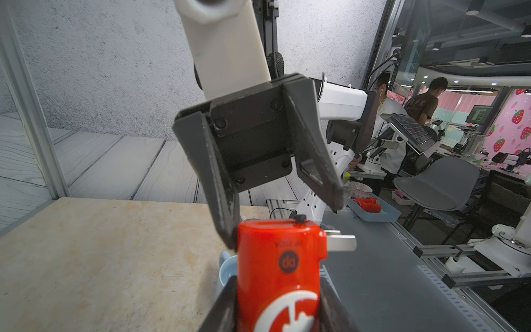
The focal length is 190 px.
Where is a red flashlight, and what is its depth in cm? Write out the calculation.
Position in the image: (280, 258)
Opposite edges: (237, 273), (319, 273)
Size in the image = 319 - 237 = 82 px
Real size ≈ 3.2 cm
Depth = focal length · real size / size in the image = 190 · 3.2 / 82 = 7.4 cm
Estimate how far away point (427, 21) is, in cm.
55.1
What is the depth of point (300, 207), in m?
0.482
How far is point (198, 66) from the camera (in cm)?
11.7
